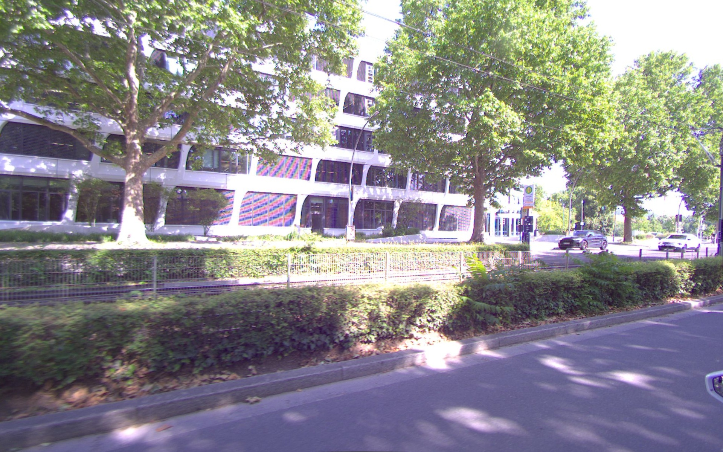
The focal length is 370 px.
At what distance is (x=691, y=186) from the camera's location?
38529mm

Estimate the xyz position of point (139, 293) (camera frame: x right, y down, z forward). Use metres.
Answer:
(-4.54, 1.25, 7.48)

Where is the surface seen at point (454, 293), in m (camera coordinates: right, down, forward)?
(1.32, 0.90, 5.41)

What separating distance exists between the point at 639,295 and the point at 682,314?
3.23 ft

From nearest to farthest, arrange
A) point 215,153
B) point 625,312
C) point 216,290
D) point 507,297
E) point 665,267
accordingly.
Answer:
point 507,297 → point 625,312 → point 216,290 → point 665,267 → point 215,153

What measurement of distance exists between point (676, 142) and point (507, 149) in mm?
19374

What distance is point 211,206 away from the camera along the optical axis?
106 feet

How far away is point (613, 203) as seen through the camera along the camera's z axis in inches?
1712

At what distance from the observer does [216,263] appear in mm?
10268

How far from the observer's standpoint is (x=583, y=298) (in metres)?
6.79

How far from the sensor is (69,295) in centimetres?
690

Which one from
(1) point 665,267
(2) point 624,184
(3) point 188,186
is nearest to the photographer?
(1) point 665,267

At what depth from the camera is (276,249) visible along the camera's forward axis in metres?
11.1

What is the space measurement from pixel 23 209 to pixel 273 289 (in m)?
34.6

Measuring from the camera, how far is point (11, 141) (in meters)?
25.7

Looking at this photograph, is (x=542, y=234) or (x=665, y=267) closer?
(x=665, y=267)

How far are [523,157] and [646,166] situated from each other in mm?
20994

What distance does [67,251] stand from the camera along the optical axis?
873 cm

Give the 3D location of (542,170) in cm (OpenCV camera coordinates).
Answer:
(1307, -413, 2719)

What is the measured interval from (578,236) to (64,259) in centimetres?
3336

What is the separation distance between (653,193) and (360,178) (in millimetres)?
29518

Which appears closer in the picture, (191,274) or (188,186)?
(191,274)
